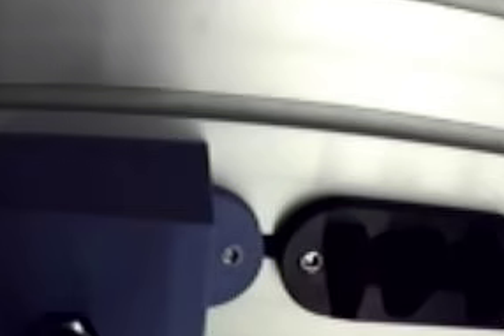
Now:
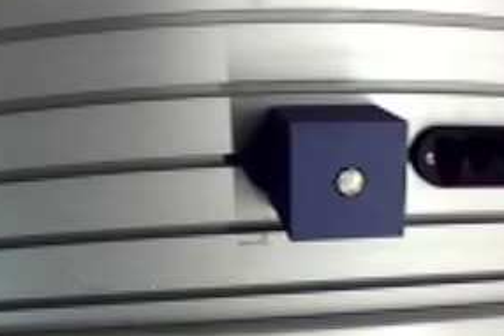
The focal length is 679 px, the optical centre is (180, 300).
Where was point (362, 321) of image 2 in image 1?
out of view
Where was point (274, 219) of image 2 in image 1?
hidden
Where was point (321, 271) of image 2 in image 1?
out of view
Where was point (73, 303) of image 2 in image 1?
out of view
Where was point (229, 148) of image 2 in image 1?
out of view
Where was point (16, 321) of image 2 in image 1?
out of view
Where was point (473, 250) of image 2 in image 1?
out of view
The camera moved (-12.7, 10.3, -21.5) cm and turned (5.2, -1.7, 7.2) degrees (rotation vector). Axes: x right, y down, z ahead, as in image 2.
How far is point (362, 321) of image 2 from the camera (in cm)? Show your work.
Same point in image 1: out of view, so can't triangulate
Depth ~ 51.1 cm
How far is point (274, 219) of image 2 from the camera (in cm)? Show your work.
Same point in image 1: hidden, so can't triangulate
Depth ~ 48.1 cm
